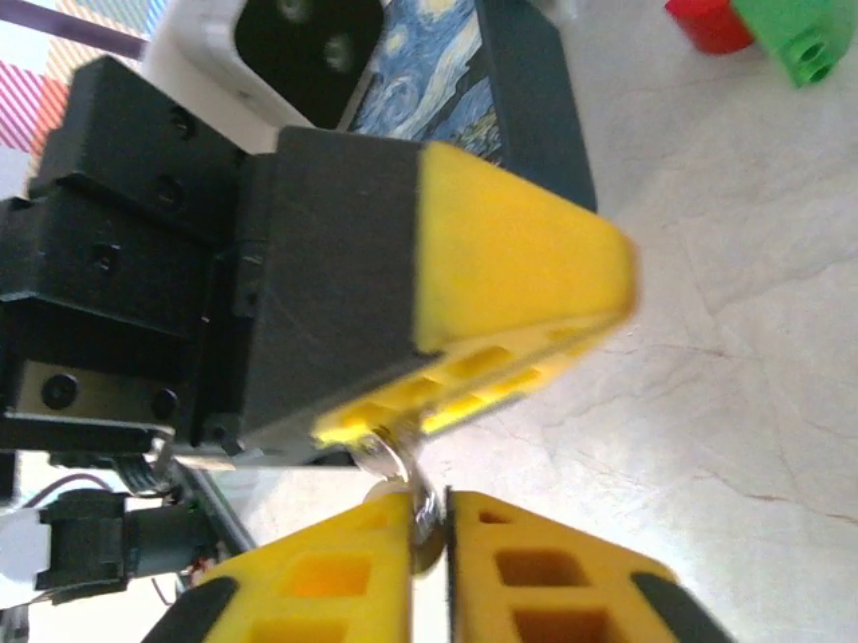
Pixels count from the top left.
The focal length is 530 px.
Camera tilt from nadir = 46°
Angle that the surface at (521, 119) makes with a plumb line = 3°
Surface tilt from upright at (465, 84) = 89°
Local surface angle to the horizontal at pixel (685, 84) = 0°
